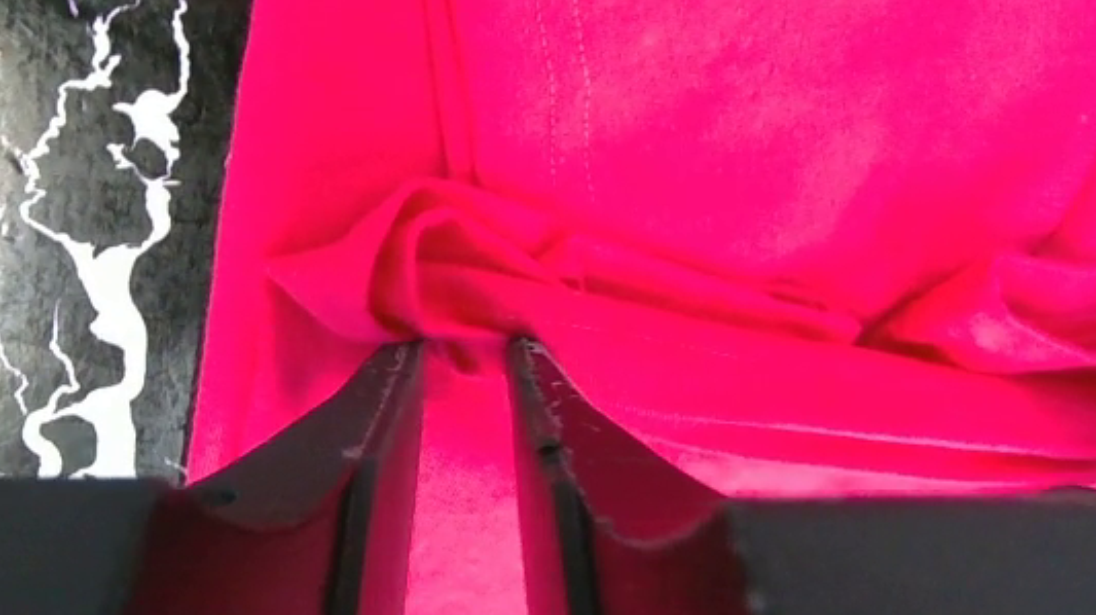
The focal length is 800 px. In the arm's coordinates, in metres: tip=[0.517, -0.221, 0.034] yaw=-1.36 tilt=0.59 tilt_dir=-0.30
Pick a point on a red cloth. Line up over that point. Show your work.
Red cloth: pixel (704, 68)
Spot straight below the gripper: (464, 351)
Offset right in the image ~ 0.048 m
Offset up in the image ~ 0.050 m
Image right, in the arm's axes = (cos(yaw), sin(yaw)) = (cos(-1.36), sin(-1.36)) = (0.209, -0.978)
Image up, in the arm's axes = (-sin(yaw), cos(yaw)) = (0.978, 0.209)
Move = offset right * image right + offset up * image up = 0.048 * (0.209, -0.978) + 0.050 * (0.978, 0.209) = (0.059, -0.036) m
Goal = tip + move = (0.517, -0.221) + (0.059, -0.036) = (0.576, -0.257) m
Length of the move = sqrt(0.059**2 + (-0.036)**2) = 0.069 m
Lined up already (within 0.02 m)? 0.069 >= 0.02, so no
